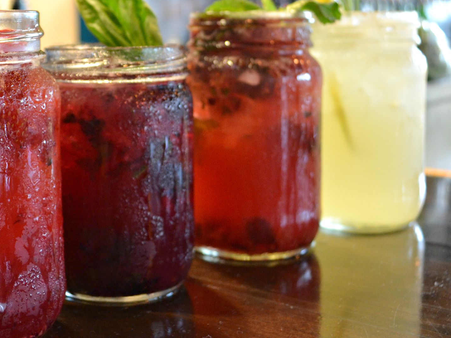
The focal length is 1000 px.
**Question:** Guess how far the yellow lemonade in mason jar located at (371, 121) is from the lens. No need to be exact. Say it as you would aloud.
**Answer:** Fifty-eight centimetres

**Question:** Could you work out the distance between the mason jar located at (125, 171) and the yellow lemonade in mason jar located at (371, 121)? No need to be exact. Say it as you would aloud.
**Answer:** Eighteen centimetres

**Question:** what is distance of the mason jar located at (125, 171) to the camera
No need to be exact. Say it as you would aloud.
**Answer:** Forty-eight centimetres

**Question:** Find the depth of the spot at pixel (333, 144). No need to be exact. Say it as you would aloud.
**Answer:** Fifty-nine centimetres

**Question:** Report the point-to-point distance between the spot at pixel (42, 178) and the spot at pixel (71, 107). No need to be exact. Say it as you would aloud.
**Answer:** Five centimetres

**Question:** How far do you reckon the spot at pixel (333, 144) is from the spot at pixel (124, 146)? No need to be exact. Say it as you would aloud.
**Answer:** Seventeen centimetres

